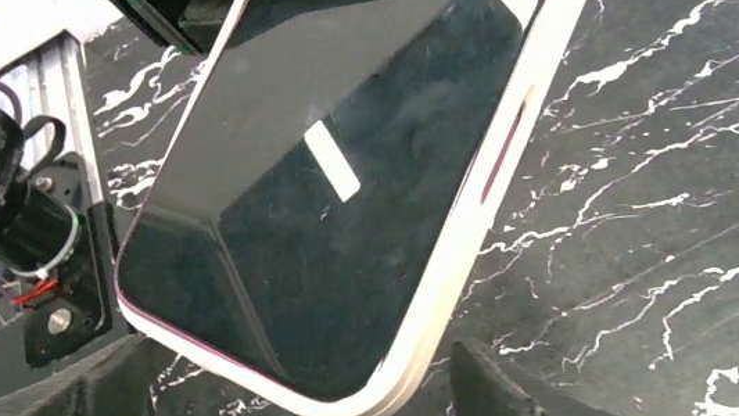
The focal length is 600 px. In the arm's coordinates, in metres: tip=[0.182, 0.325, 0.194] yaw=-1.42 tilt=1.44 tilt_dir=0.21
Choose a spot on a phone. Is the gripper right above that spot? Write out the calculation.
Phone: at (301, 248)
Spot straight below the gripper: (298, 350)
Offset right in the picture ≈ 0.020 m
Offset up in the picture ≈ -0.003 m
Picture right, in the arm's axes = (cos(yaw), sin(yaw)) = (cos(-1.42), sin(-1.42)) = (0.150, -0.989)
Picture up, in the arm's axes = (-sin(yaw), cos(yaw)) = (0.989, 0.150)
Move = offset right × picture right + offset up × picture up = 0.020 × (0.150, -0.989) + (-0.003) × (0.989, 0.150) = (0.000, -0.020) m
Goal = tip + move = (0.182, 0.325) + (0.000, -0.020) = (0.182, 0.305) m
Length of the move = √(0.000² + (-0.020)²) = 0.02000 m
Lined up (within 0.02 m)? 0.02000 ≥ 0.02, so no
